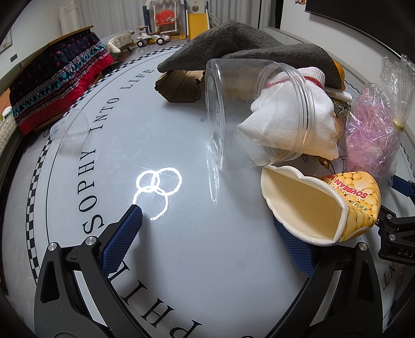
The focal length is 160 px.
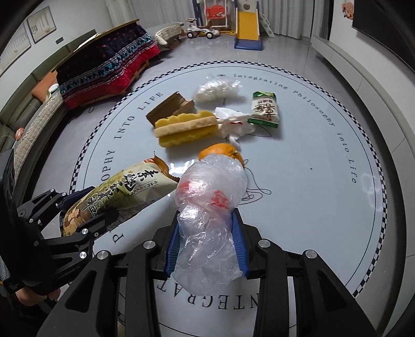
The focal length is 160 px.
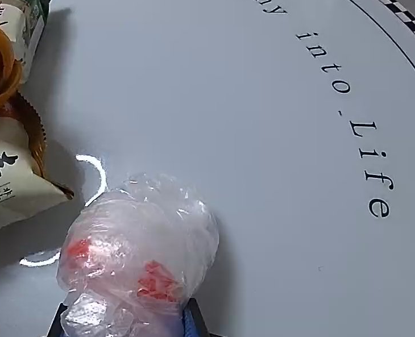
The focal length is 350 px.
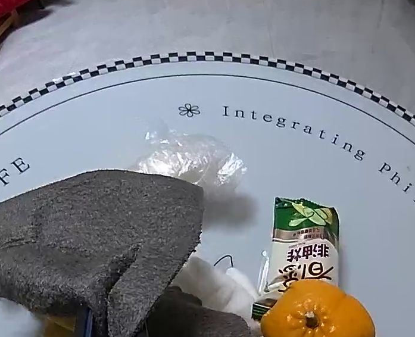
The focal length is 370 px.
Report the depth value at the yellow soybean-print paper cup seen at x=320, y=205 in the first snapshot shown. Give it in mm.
64 mm.

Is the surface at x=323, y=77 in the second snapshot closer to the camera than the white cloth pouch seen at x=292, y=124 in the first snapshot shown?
No.

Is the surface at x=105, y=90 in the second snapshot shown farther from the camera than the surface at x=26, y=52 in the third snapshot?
Yes.

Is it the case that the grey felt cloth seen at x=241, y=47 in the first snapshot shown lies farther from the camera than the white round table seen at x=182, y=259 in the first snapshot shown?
Yes.

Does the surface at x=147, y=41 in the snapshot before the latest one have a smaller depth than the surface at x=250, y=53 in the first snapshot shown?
No.

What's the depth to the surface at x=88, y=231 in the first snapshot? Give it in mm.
97 mm.

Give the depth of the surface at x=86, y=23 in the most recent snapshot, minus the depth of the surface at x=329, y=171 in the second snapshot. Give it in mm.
1311 mm.

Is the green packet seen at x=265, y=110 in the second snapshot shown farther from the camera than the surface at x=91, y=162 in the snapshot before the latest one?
Yes.

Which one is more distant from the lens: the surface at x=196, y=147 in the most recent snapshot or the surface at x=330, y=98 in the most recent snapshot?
The surface at x=330, y=98 in the most recent snapshot.

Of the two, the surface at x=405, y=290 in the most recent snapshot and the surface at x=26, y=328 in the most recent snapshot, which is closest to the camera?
The surface at x=26, y=328 in the most recent snapshot.

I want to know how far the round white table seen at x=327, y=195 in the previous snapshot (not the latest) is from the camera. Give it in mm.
162 mm.

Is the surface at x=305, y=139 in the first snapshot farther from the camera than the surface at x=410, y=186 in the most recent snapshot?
No.

